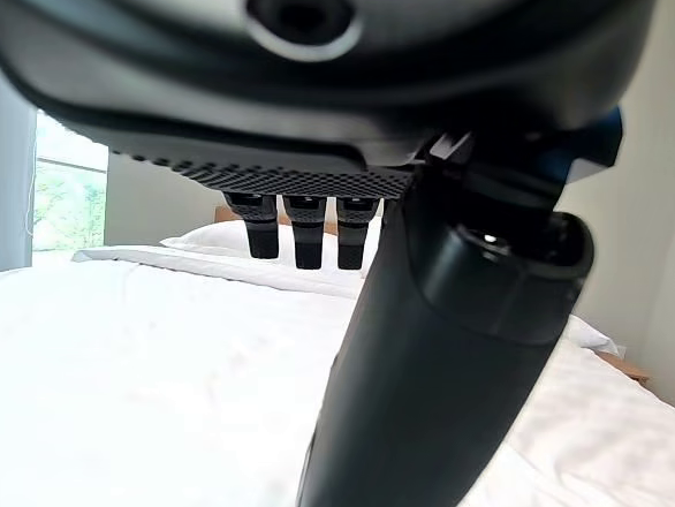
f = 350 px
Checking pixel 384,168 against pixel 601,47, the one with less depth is pixel 601,47.
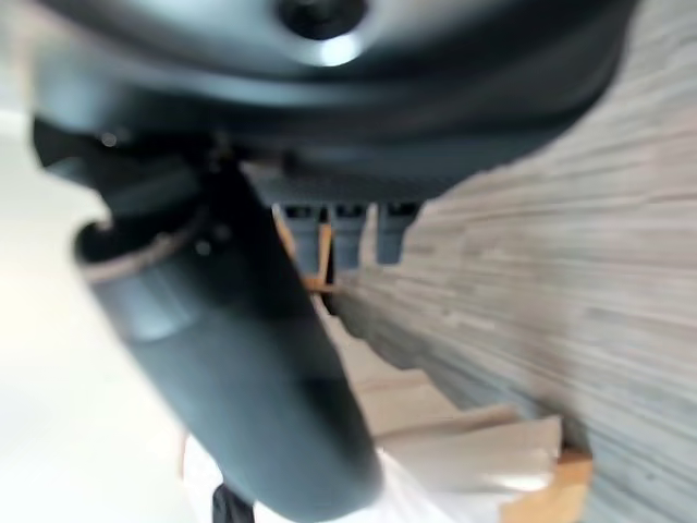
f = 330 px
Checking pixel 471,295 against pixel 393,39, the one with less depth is pixel 393,39.
